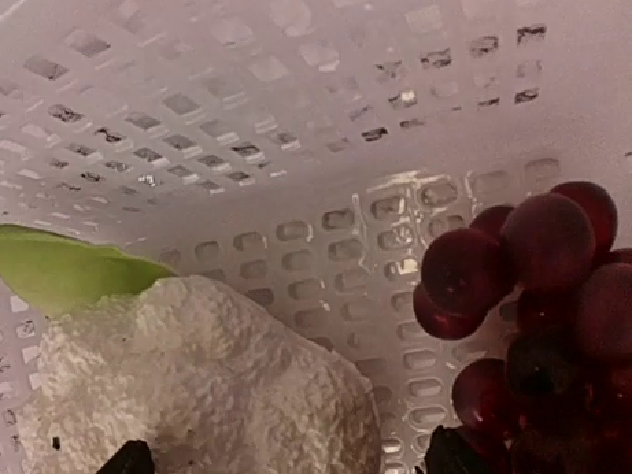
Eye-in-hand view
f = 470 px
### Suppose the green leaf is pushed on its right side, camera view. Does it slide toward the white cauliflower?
no

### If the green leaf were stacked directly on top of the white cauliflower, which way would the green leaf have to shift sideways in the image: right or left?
right

